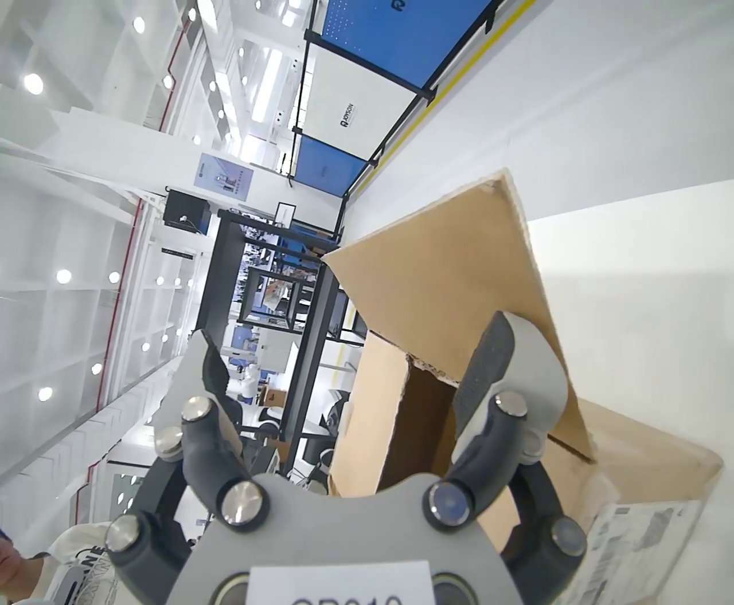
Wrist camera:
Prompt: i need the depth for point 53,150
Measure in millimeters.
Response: Around 2717 millimeters

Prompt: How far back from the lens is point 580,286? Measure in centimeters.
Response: Around 27.5 centimeters

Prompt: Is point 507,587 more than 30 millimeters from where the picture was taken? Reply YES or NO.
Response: YES

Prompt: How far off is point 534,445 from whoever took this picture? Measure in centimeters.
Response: Around 7.4 centimeters

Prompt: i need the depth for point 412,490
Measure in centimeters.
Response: Around 6.0 centimeters

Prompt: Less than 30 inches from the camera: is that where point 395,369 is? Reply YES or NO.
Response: YES

